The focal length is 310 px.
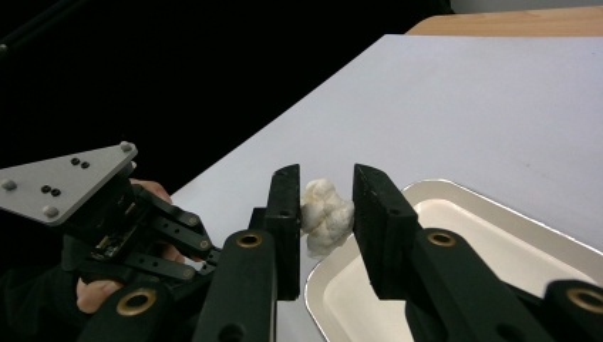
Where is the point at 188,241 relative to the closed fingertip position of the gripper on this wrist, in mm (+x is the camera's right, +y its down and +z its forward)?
(-86, 42, 99)

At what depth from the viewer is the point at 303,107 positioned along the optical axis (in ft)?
1.727

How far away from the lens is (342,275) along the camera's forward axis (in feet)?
0.828

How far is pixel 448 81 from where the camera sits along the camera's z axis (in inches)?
14.65

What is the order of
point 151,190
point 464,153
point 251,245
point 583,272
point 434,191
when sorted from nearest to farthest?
point 251,245 → point 583,272 → point 151,190 → point 434,191 → point 464,153

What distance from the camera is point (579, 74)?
0.913ft

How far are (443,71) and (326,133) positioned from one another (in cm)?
16.8

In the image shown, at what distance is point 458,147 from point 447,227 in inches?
3.65

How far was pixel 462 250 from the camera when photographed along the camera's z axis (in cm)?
6.5

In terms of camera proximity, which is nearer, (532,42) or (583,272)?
(583,272)

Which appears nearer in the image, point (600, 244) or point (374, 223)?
point (374, 223)

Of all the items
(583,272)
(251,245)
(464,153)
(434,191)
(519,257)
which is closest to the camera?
(251,245)

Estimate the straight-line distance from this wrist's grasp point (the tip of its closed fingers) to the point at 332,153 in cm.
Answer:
28.0

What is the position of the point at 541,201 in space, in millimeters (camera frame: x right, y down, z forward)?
(170, 22, 216)

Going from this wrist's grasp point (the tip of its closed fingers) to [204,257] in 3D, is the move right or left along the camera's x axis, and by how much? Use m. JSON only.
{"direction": "left", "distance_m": 0.075}

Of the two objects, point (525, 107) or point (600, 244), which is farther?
point (525, 107)

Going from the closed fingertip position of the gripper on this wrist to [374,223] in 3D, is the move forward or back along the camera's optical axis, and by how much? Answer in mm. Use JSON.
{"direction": "back", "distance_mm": 31}

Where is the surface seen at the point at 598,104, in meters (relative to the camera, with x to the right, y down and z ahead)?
(0.240, -0.053, 0.249)

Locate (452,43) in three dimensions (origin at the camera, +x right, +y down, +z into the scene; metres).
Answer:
(0.213, -0.178, 0.431)

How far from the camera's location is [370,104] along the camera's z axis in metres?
0.424

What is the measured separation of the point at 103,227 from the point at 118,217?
1.5cm

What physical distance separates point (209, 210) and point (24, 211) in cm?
28.3

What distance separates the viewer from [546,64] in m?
0.308

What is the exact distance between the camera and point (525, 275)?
0.614 ft

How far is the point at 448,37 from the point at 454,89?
5.51 inches

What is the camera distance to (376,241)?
0.265ft

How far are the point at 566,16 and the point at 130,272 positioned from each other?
0.531 m
